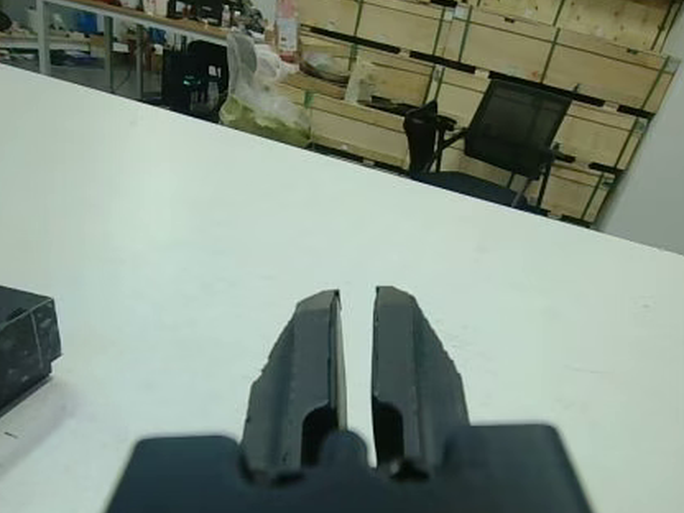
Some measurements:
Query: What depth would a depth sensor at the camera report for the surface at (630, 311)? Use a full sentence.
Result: The z-distance from the camera to the surface at (630, 311) is 38.5 cm.
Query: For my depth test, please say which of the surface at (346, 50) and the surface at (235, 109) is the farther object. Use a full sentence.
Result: Given the surface at (346, 50) and the surface at (235, 109), the farther one from the lens is the surface at (346, 50).
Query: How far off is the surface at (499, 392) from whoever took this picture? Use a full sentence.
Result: In this image, the depth of the surface at (499, 392) is roughly 24.6 cm.
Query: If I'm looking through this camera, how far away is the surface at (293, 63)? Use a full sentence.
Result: The depth at the surface at (293, 63) is 316.0 cm.
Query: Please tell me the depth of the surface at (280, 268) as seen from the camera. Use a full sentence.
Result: The image puts the surface at (280, 268) at a depth of 33.3 cm.
